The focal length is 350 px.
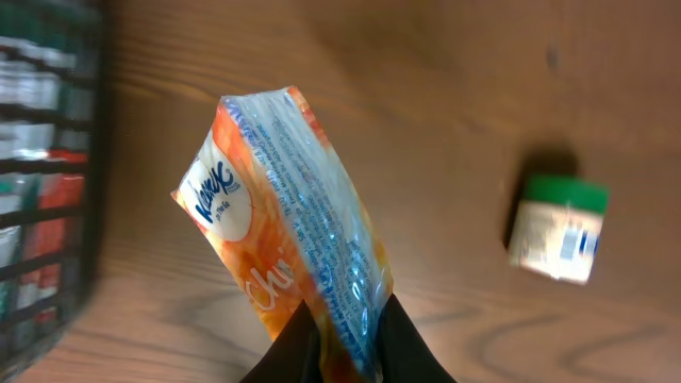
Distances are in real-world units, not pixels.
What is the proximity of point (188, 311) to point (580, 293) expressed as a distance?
0.40 m

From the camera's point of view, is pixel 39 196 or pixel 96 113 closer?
pixel 39 196

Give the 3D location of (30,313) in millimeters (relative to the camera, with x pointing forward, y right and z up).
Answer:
(271, -248, -96)

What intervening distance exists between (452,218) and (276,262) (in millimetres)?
284

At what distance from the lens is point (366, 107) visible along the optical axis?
34.4 cm

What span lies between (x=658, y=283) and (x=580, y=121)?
18.6cm

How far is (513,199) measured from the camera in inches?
13.70

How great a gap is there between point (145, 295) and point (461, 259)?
324mm

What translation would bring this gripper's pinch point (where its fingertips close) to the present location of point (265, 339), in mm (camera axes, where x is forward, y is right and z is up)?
(257, -78, -118)

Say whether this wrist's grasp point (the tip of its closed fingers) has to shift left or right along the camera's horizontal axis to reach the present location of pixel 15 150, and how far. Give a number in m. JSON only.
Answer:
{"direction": "left", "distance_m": 0.229}

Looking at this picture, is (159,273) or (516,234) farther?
(159,273)

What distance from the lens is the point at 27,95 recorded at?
248 mm

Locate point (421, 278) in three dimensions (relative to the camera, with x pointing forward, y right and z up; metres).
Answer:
(0.351, 0.080, -0.088)

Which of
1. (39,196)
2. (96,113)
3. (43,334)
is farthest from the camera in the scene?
(96,113)

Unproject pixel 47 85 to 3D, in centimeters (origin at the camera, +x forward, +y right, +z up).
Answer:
(26.6, -23.0, 8.3)

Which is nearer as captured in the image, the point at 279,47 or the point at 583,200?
the point at 583,200

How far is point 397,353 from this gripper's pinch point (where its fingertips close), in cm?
3.4

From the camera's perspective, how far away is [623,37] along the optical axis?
0.34 m

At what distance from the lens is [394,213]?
1.141ft

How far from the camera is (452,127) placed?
1.131 ft

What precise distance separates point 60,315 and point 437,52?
433 mm

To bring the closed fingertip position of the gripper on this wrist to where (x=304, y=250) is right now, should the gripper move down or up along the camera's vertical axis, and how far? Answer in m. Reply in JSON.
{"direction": "up", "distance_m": 0.019}

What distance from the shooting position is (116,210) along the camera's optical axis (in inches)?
13.59

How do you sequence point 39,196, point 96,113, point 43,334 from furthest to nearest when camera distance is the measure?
1. point 96,113
2. point 43,334
3. point 39,196

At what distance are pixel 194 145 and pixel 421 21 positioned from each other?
257 mm

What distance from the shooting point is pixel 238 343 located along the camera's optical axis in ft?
1.16

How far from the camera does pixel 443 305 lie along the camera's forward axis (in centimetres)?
35.2
